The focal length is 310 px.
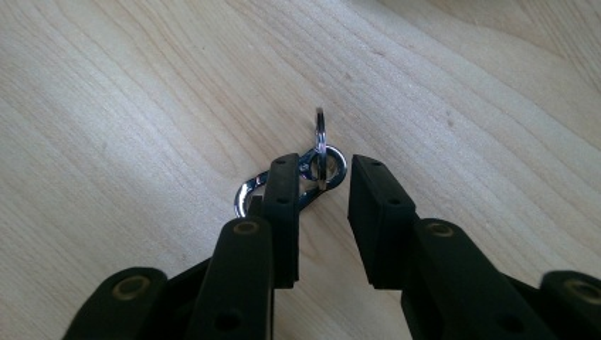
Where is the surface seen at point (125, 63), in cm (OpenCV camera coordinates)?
(-7.0, -4.3, 12.2)

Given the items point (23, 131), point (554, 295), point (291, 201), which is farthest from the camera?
point (23, 131)

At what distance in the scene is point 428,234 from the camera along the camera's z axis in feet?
0.225

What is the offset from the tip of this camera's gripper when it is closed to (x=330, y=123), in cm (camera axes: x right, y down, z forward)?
(0.4, -2.5, 1.5)

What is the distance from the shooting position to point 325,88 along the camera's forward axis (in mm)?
126

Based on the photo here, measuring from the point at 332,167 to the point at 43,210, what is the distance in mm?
119

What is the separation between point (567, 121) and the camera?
132mm

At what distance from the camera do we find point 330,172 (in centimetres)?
12.8

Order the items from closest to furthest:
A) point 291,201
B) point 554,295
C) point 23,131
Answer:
point 554,295, point 291,201, point 23,131

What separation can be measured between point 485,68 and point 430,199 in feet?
0.195

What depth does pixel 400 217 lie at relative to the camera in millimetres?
73

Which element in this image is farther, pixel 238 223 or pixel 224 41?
pixel 224 41

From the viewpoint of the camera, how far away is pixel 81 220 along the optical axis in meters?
0.125

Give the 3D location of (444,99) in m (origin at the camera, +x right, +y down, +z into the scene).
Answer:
(0.060, -0.029, 0.129)

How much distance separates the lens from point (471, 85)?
0.129 meters

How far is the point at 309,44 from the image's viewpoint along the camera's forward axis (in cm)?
12.5

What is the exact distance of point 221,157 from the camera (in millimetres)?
126

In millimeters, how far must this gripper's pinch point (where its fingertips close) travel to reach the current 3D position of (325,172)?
14

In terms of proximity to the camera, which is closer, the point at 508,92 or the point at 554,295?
the point at 554,295

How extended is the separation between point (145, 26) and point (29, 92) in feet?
0.174

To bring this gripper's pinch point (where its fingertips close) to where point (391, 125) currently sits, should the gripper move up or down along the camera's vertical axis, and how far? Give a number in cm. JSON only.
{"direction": "up", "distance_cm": 2.5}

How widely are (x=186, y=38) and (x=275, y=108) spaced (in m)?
0.045

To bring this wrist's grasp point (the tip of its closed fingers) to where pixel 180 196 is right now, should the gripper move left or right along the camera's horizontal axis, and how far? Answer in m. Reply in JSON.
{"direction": "left", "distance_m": 0.058}

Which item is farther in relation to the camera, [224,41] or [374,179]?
[224,41]

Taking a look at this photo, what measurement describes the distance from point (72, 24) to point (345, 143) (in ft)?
0.387

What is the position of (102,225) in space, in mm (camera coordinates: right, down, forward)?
(-81, 23, 125)

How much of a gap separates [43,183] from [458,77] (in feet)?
0.576
